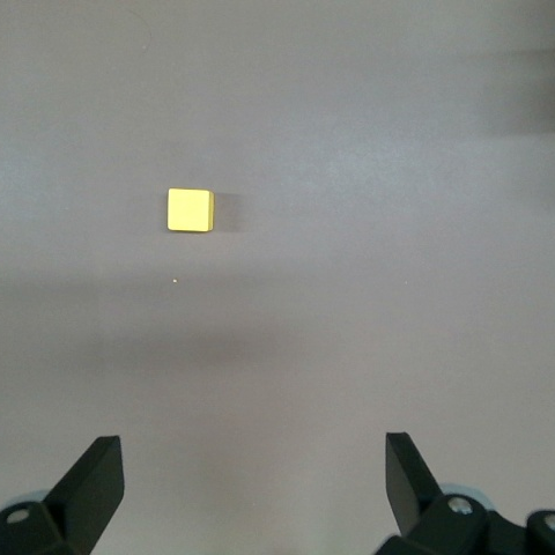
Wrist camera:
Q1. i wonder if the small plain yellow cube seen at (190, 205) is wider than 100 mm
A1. nope

